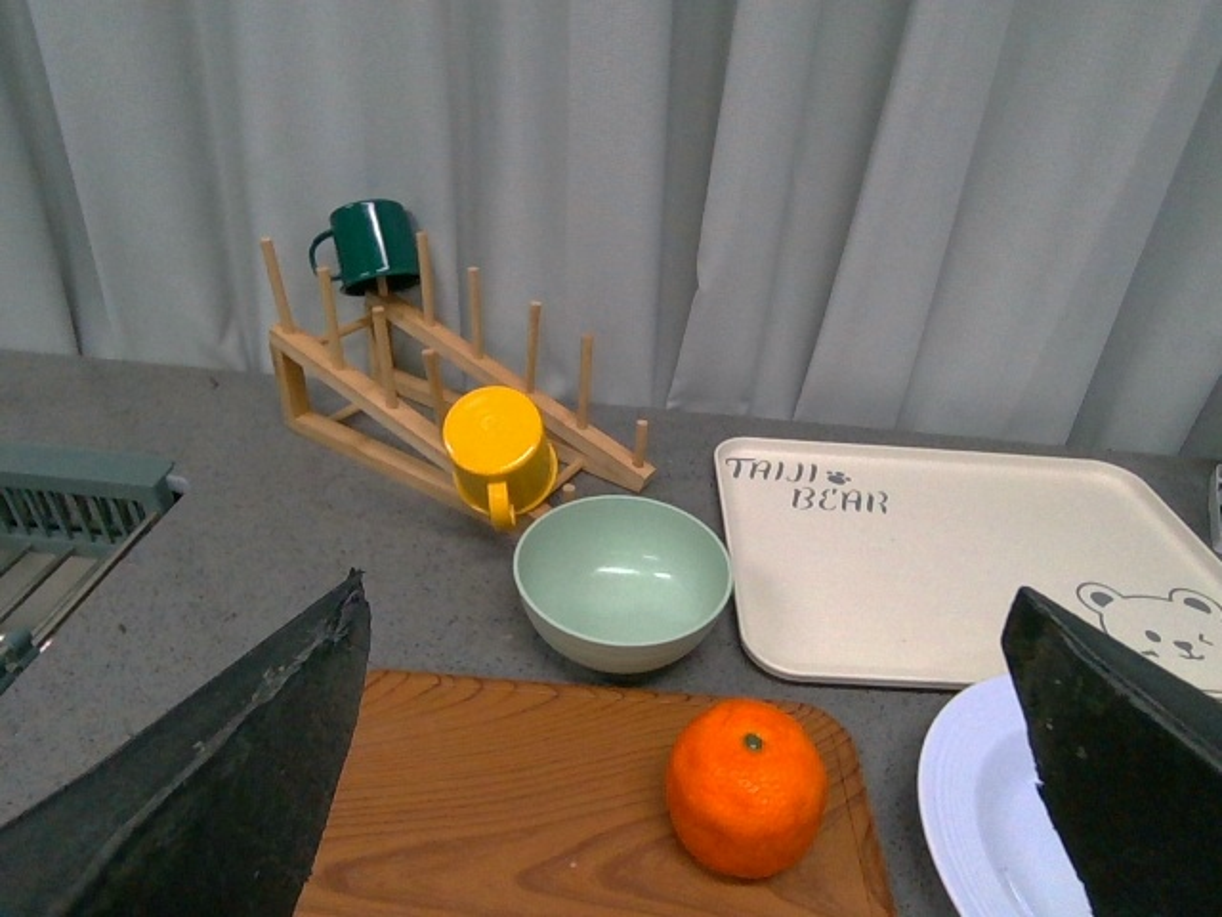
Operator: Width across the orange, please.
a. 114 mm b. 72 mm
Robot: b
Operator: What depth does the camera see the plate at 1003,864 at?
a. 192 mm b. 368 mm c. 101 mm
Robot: b
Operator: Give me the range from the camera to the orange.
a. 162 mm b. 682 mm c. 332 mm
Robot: c
